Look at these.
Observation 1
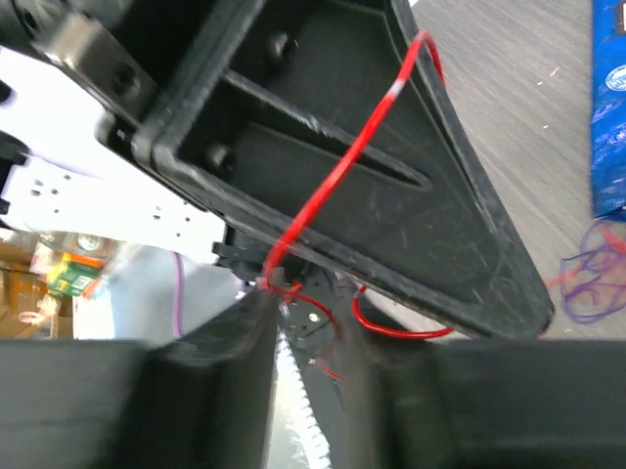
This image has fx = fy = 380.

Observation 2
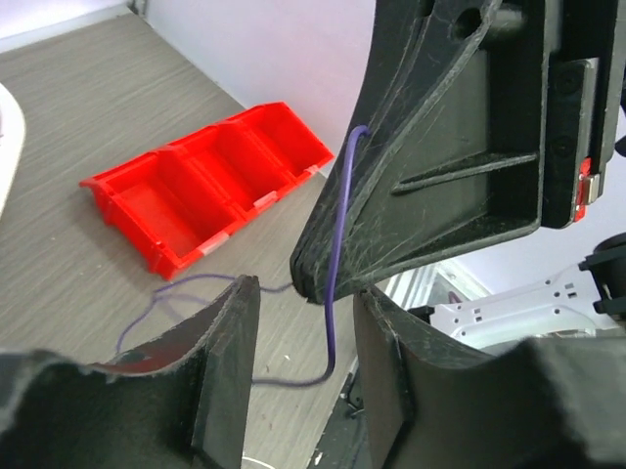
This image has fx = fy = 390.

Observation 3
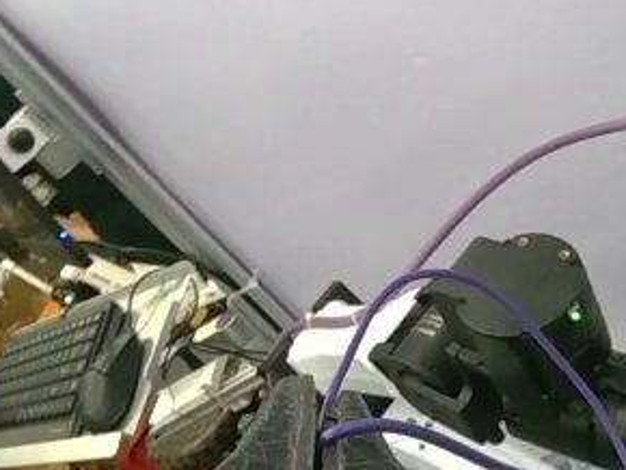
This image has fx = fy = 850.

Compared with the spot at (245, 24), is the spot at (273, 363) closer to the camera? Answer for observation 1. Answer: no
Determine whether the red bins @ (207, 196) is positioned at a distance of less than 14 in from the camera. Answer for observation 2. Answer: no
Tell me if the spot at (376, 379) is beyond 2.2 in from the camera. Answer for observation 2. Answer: yes
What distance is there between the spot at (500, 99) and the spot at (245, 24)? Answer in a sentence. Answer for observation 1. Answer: distance from the spot at (500, 99) to the spot at (245, 24) is roughly 17.4 in
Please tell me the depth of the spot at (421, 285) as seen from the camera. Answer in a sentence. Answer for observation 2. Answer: The spot at (421, 285) sits 30.0 in from the camera.
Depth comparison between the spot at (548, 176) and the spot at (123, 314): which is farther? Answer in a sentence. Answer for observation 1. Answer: In terms of distance to the camera, between the spot at (548, 176) and the spot at (123, 314) the larger belongs to the spot at (123, 314).
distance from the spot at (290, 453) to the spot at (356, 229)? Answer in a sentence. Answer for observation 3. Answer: The 3D distance between the spot at (290, 453) and the spot at (356, 229) comes to 27.9 in.
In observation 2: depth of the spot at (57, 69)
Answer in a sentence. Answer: The camera sees the spot at (57, 69) at a depth of 23.3 in.
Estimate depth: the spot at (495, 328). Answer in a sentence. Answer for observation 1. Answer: The z-distance from the camera to the spot at (495, 328) is 2.9 in.
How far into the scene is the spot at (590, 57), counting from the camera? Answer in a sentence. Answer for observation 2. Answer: The camera sees the spot at (590, 57) at a depth of 4.3 in.
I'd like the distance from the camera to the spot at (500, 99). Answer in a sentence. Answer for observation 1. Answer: Relative to the camera, the spot at (500, 99) sits at a depth of 17.2 in.
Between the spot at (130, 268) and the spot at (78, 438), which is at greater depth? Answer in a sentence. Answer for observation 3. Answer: Of the pair the spot at (130, 268) and the spot at (78, 438), the one farther out is the spot at (130, 268).
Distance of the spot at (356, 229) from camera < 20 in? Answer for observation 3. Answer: no
